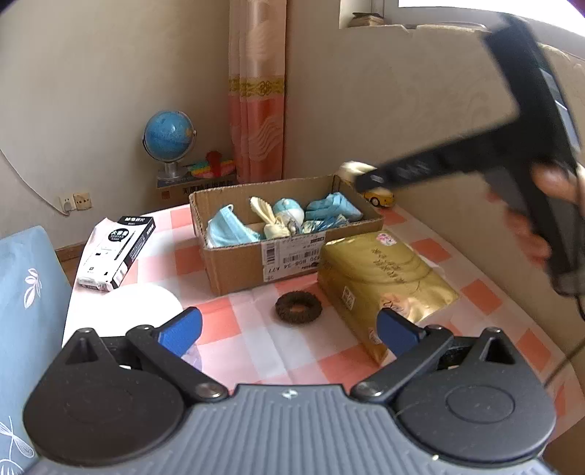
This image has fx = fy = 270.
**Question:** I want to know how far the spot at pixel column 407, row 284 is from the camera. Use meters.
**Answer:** 0.242 m.

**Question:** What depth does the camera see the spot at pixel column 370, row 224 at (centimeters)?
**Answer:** 32.6 cm.

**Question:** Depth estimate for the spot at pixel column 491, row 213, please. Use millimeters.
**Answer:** 327 mm.

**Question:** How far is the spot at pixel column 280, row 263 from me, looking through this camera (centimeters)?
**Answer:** 30.7 cm.

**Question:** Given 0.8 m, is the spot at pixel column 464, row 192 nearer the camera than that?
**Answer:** Yes.

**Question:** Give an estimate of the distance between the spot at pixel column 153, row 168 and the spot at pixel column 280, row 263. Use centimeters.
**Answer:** 107.2 cm.

